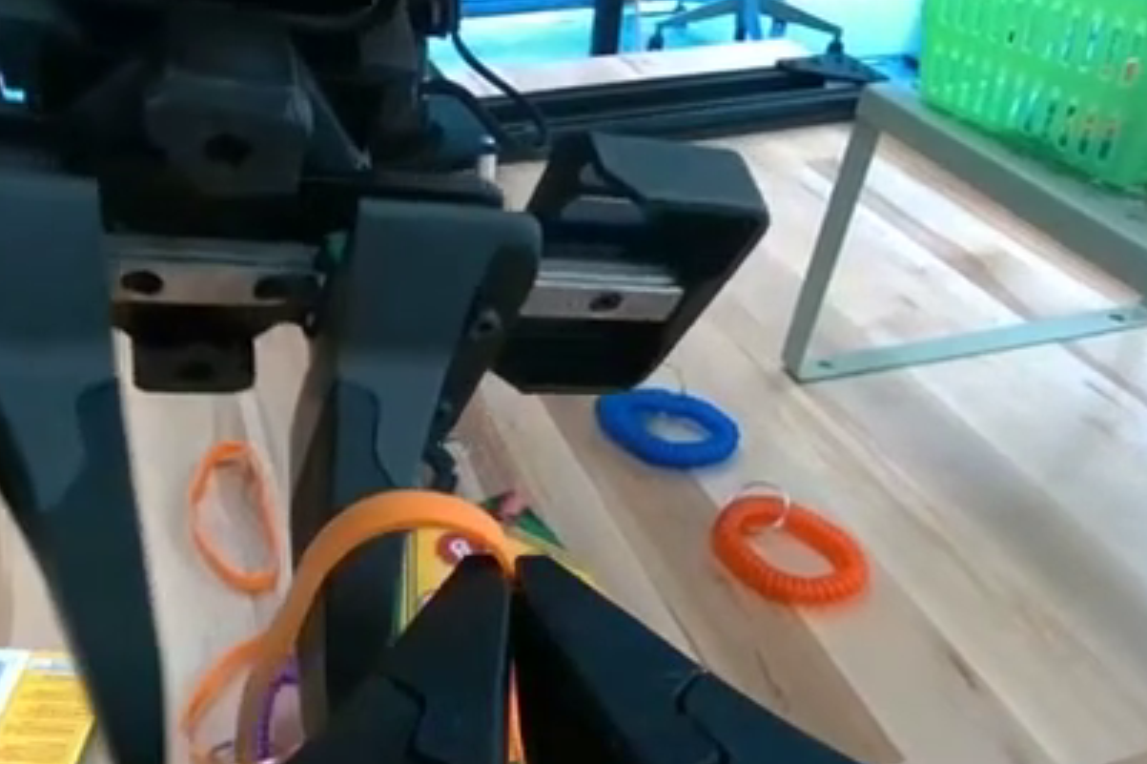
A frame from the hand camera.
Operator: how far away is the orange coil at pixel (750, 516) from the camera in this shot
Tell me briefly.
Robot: The orange coil at pixel (750, 516) sits 35.8 centimeters from the camera.
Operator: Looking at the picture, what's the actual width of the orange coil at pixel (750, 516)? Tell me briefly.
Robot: The orange coil at pixel (750, 516) measures 5.7 centimeters across.
